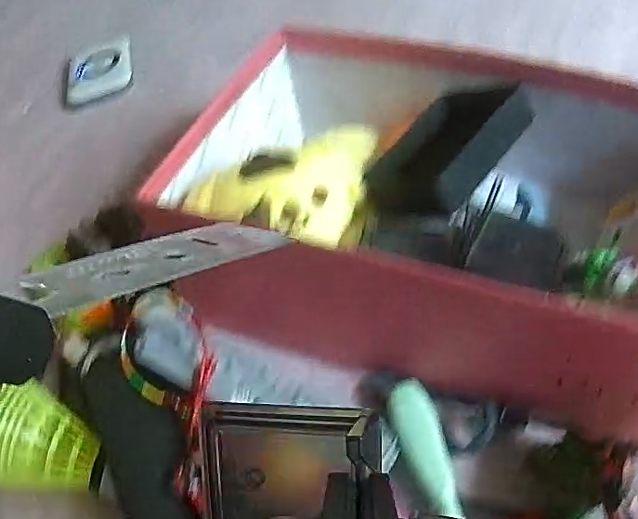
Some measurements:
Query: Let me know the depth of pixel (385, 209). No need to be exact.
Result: 14 inches
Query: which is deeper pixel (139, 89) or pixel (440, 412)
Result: pixel (139, 89)
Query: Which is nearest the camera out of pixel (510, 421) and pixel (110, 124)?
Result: pixel (510, 421)
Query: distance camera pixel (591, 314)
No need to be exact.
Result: 10 inches
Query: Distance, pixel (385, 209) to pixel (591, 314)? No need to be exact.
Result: 5 inches
